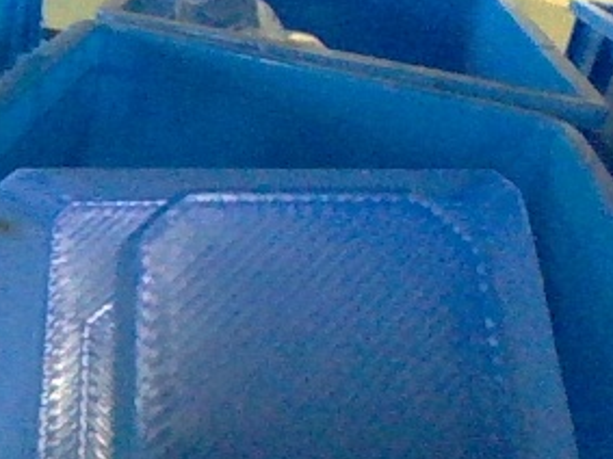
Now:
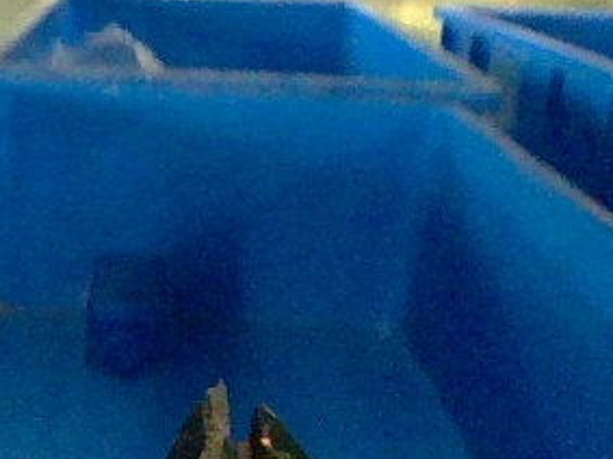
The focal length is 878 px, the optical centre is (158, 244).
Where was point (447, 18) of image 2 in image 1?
[582, 13]
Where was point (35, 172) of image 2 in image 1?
[143, 117]
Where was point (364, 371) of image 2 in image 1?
hidden
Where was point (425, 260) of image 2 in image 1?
hidden
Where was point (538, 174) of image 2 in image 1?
out of view
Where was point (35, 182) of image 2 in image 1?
[142, 127]
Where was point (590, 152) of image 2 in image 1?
out of view
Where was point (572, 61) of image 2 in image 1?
out of view
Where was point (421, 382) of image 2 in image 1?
hidden
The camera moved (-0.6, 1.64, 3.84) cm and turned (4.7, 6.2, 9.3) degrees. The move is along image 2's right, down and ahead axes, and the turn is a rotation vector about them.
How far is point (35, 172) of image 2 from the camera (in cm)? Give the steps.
Match in image 1: (143, 117)
Lens distortion: small
With the camera's turn undone = (143, 117) rotated by (-4.7, -6.2, -9.3) degrees = (34, 201)
Disparity in y = 201 - 172 = 29 px
Pixels from centre = 201 - 244 = -43 px
Depth = (focal length · move down - pixels from centre · move ahead) / disparity = (878 · 1.64 - (-43) · 3.84) / 29 = (1439.92 - (-165.12)) / 29 = 1605.04 / 29 = 55.3 cm
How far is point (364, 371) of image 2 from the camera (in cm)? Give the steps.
Match in image 1: hidden, so can't triangulate
Depth ≈ 53.7 cm
